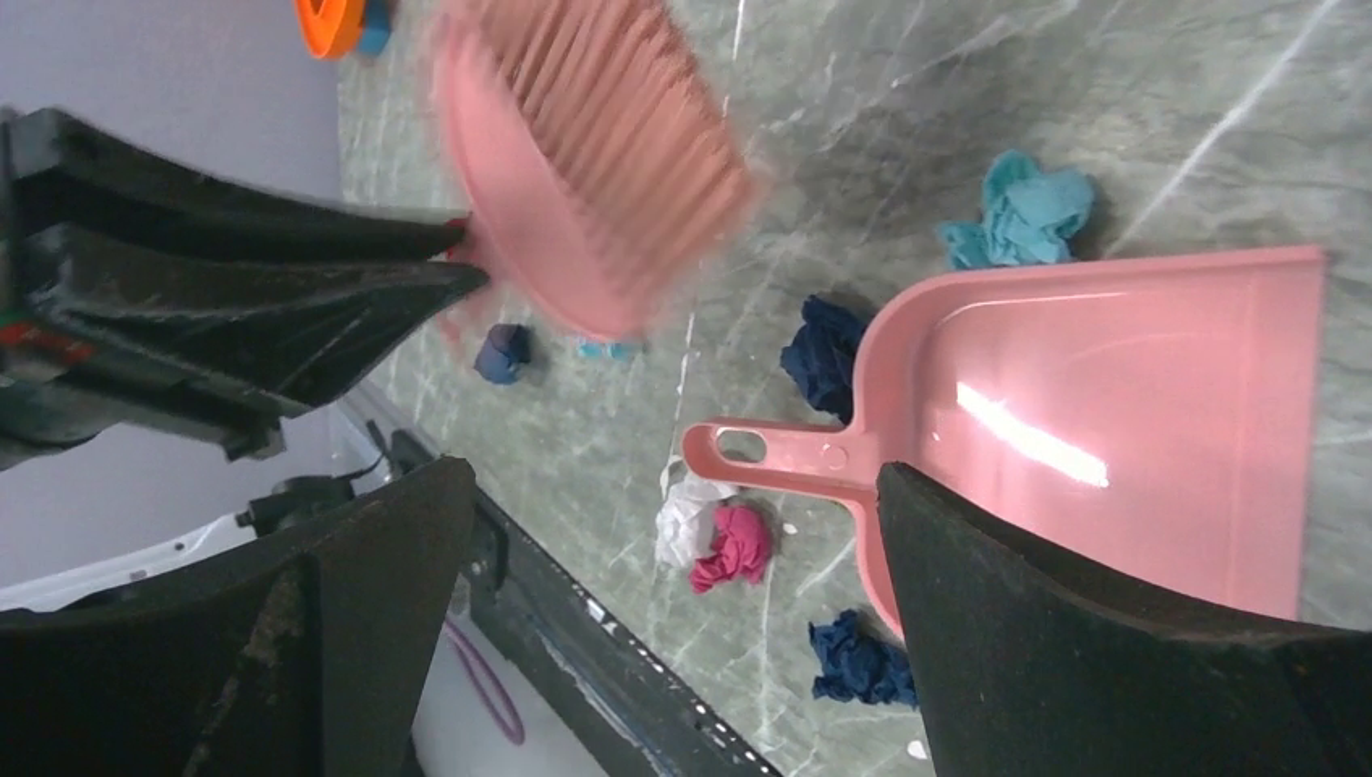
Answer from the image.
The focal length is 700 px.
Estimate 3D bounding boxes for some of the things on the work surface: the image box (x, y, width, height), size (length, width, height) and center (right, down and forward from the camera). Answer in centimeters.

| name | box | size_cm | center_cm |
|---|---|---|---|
| teal crumpled paper | [935, 151, 160, 119] | [3.9, 3.7, 2.6] | [10.7, -5.3, 21.9] |

